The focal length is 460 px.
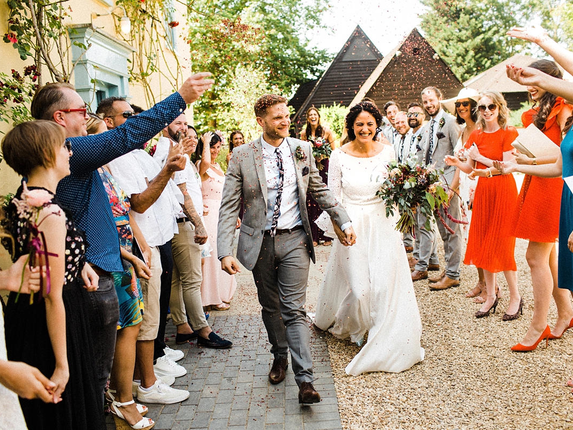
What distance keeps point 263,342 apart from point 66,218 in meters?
3.35

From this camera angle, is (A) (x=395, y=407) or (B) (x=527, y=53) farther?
(B) (x=527, y=53)

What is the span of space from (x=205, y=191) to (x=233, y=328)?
6.00 feet

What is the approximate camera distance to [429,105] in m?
7.18

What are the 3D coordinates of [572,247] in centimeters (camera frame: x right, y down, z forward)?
(213, 24, 343)

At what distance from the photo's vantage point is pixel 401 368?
4229 millimetres

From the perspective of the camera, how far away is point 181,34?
11171 mm

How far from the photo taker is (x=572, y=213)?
374 centimetres

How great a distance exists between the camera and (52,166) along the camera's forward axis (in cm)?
205

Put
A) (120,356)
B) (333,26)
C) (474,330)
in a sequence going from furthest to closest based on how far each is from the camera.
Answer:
(333,26) → (474,330) → (120,356)

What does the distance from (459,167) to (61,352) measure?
4622mm

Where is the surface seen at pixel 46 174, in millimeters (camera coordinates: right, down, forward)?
(-1049, -175, 2040)

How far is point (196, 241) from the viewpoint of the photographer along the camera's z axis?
15.4ft

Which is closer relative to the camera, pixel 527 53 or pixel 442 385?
pixel 442 385

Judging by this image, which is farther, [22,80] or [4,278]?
[22,80]

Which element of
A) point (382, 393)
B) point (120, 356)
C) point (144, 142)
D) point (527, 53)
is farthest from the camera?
point (527, 53)

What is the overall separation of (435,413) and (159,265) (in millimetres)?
2441

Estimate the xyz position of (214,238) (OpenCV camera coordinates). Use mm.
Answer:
(-958, 311, 6184)

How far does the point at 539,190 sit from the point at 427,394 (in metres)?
2.24

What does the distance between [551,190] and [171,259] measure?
147 inches

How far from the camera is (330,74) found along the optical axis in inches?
1089

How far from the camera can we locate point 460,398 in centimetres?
370

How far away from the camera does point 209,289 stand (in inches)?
247
